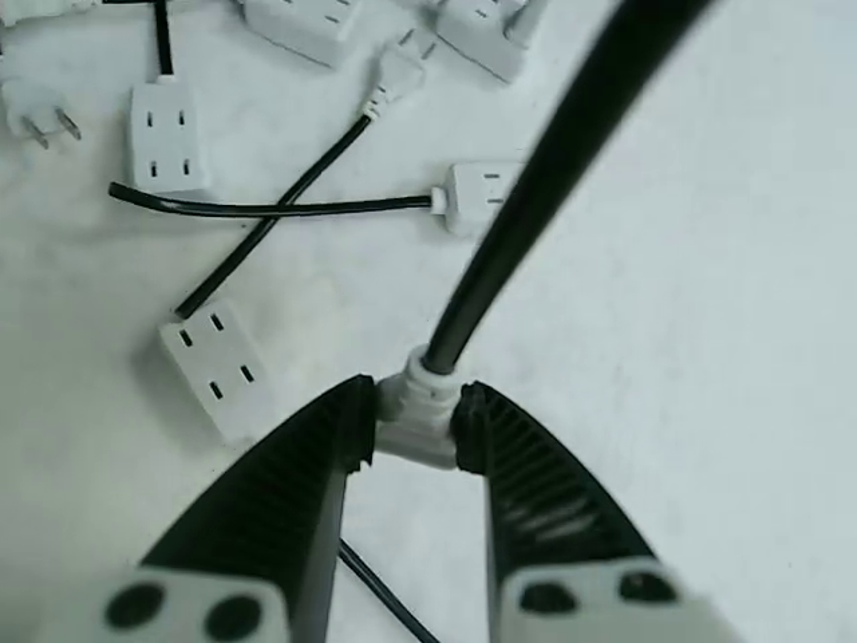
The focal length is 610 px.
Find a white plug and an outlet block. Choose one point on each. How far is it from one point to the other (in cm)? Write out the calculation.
White plug: at (418, 426), depth ≈ 12.6 cm
Outlet block: at (216, 366), depth ≈ 23.4 cm
Gap in the image plane ≈ 7.8 cm
Depth gap = 23.4 - 12.6 = 10.8 cm
Straight-line distance = √(gap in the image plane² + depth gap²) = √(7.8² + 10.8²) = 13.3 cm
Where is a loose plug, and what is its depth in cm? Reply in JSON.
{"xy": [34, 115], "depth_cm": 24.1}
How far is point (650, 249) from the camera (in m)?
0.290
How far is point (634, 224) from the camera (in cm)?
29.3
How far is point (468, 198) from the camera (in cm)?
26.0
